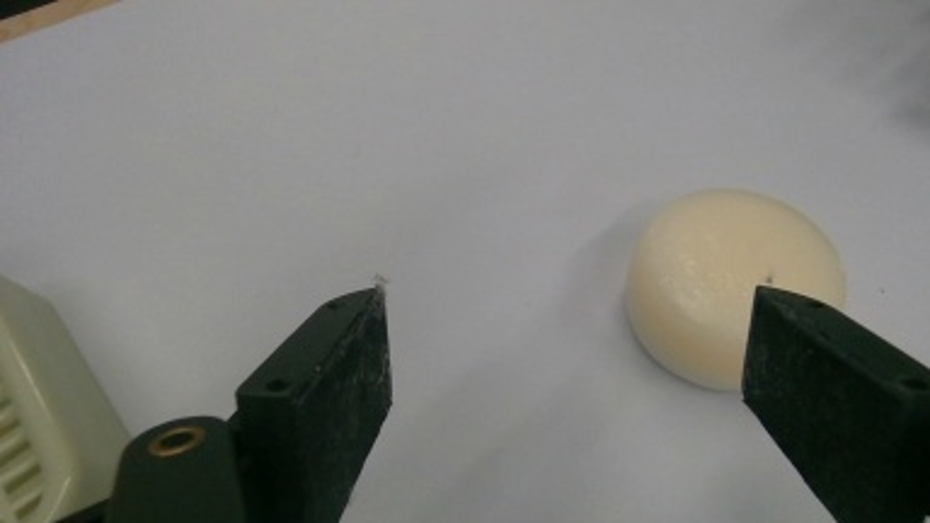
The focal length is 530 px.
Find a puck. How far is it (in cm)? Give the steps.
Position in the image: (730, 277)
Edges: (642, 345), (802, 219)
Apparent span = √((802 - 642)² + (345 - 219)²) = 204 px
Real span ≈ 6.6 cm
Depth = focal length × real span / apparent span = 530 × 6.6 / 204 = 17.1 cm
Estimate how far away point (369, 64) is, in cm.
27.0
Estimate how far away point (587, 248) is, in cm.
20.8
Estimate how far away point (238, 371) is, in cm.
17.9
